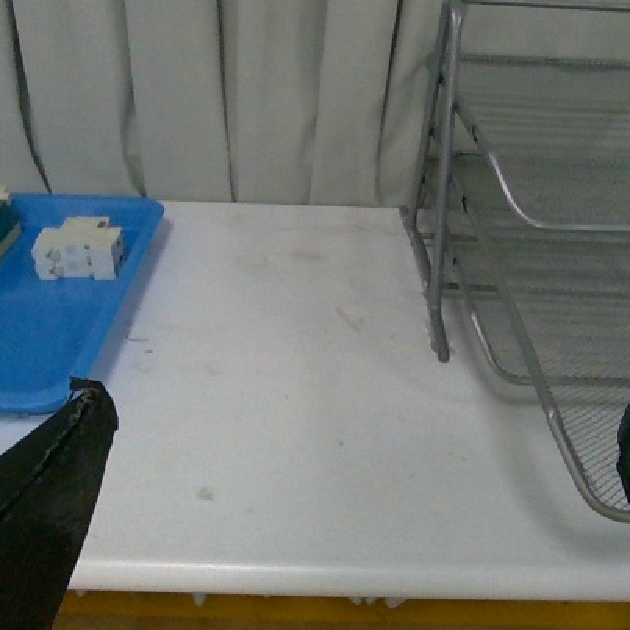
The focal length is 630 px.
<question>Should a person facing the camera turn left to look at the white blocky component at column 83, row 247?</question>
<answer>No</answer>
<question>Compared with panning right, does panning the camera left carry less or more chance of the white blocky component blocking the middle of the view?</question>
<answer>More</answer>
